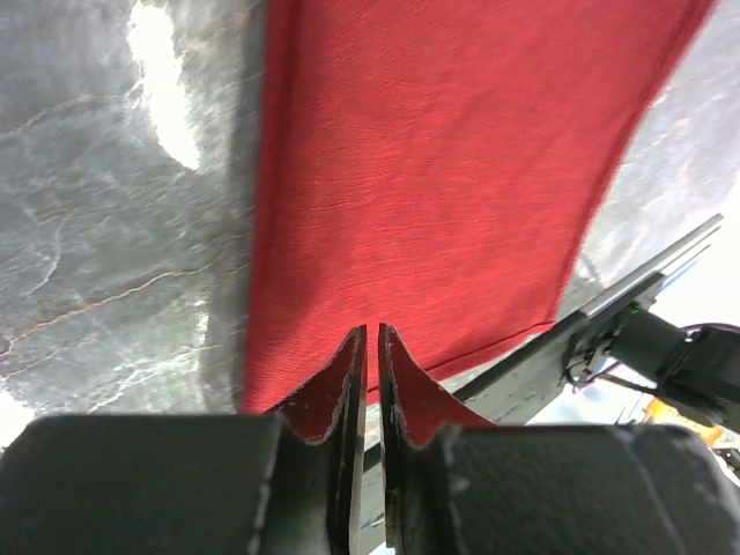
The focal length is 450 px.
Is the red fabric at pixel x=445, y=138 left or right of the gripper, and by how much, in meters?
right by 0.029 meters
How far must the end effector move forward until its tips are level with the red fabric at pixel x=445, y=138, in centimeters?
7.7 centimeters
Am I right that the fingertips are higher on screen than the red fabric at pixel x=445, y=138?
no
